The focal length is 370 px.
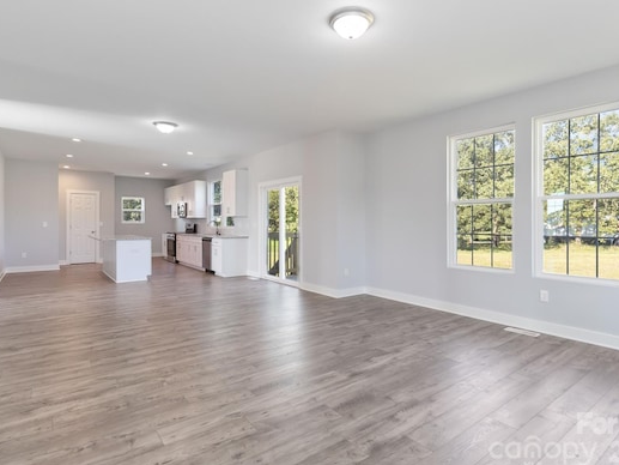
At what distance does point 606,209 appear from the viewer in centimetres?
354

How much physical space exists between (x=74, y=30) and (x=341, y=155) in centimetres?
380

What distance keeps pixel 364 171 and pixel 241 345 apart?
3624 millimetres

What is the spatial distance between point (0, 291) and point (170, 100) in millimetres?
4695

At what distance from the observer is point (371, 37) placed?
2888 mm

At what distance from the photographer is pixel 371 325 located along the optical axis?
423cm

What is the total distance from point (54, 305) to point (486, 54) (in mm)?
6185

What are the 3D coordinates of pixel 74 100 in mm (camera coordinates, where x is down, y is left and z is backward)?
(-1582, 2795, -4407)

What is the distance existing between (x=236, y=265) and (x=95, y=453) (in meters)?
6.42

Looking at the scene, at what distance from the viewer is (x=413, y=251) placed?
5289 mm

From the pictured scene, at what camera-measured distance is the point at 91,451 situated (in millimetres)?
1935

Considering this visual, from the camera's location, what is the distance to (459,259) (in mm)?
4803

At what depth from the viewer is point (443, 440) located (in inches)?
79.0

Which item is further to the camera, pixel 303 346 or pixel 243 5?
pixel 303 346

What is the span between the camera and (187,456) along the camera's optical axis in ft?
6.19

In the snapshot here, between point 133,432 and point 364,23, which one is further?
point 364,23

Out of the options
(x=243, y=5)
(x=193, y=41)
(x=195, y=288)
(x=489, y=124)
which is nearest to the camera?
(x=243, y=5)

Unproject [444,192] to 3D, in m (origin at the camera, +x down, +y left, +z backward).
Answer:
(-0.54, -1.81, -4.85)

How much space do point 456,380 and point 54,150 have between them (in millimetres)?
8327

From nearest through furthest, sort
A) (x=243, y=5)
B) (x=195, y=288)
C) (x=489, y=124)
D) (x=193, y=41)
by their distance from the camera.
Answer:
(x=243, y=5), (x=193, y=41), (x=489, y=124), (x=195, y=288)

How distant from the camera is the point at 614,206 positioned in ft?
11.4

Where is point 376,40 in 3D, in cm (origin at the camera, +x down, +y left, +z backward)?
(-155, -54, -292)

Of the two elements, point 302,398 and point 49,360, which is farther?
point 49,360
